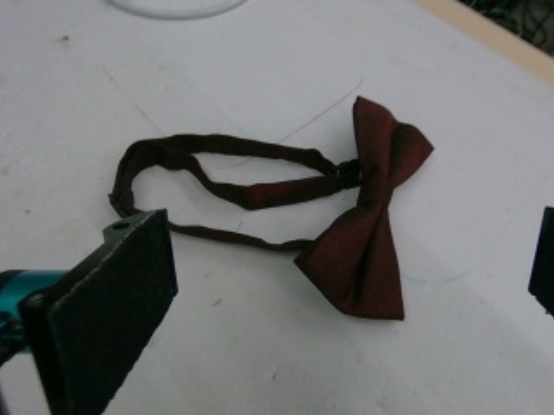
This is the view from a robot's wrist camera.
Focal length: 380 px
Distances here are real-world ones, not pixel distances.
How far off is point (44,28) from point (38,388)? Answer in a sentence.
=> A straight line from point (38,388) to point (44,28) would be 24.3 cm long.
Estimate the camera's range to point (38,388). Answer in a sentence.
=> Point (38,388) is at a depth of 16.4 cm.
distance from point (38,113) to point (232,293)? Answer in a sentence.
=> A straight line from point (38,113) to point (232,293) would be 16.7 cm long.
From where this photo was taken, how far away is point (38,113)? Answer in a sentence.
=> The distance from the camera to point (38,113) is 24.1 cm.
